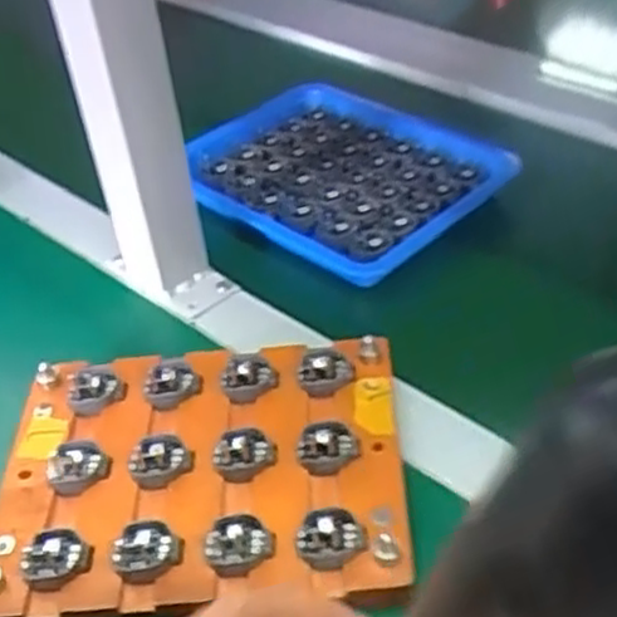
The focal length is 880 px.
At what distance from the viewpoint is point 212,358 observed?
0.473 m

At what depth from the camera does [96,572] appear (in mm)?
381

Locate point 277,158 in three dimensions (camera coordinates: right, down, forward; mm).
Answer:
(-23, -112, 659)

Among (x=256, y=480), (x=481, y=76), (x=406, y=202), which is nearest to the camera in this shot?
(x=256, y=480)

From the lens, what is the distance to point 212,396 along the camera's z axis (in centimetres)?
45.3

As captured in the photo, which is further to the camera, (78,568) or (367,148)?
(367,148)

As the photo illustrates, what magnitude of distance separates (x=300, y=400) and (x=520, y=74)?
536 millimetres

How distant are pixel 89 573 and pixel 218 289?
210mm

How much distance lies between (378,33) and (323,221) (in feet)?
1.488

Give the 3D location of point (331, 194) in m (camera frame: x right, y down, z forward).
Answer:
(0.016, -0.080, 0.615)

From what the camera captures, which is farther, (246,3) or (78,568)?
(246,3)

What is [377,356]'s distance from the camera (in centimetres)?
45.7

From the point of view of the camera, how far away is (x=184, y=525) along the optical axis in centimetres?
40.8

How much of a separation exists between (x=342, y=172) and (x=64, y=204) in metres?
0.209

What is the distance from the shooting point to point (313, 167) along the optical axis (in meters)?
0.650

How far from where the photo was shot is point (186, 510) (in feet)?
1.342

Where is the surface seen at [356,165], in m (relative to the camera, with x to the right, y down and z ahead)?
(0.035, -0.105, 0.638)

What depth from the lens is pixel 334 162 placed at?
648 mm

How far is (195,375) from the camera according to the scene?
18.22 inches

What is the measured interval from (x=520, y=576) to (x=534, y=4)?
1.095 meters

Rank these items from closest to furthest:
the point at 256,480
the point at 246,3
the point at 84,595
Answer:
the point at 84,595 < the point at 256,480 < the point at 246,3

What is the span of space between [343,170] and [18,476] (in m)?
0.318
